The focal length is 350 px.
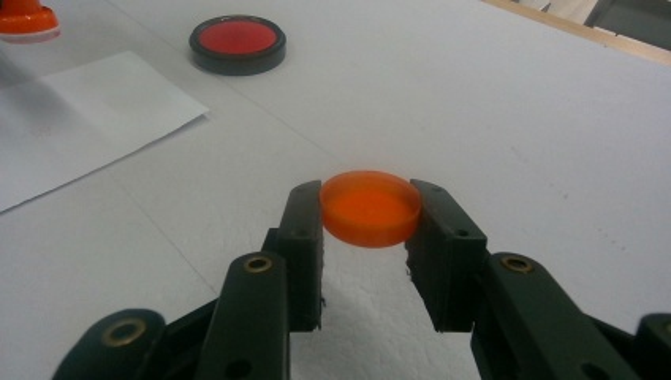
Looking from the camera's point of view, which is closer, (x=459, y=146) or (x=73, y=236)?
(x=73, y=236)

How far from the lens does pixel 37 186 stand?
0.535 ft

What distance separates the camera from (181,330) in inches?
2.45

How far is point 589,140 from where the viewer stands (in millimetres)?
220

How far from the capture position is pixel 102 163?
0.576 ft

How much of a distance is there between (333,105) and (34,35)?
151mm

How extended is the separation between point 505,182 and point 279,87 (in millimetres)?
153

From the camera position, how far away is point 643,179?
0.654 feet

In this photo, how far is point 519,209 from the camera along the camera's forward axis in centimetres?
17.7

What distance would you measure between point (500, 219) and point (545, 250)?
0.024 meters

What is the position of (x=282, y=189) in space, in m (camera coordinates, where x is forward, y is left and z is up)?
(0.174, 0.026, 0.000)

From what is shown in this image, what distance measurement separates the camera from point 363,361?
123 mm

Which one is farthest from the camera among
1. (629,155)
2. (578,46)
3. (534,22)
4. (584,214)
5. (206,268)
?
(534,22)

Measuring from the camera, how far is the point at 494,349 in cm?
6.4

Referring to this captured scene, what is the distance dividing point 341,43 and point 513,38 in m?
0.162

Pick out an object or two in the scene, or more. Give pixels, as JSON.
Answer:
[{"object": "flat round orange cap", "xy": [372, 208]}]

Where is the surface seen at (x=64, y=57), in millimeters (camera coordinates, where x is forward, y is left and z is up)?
(237, 188, 91)

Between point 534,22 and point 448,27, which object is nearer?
point 448,27
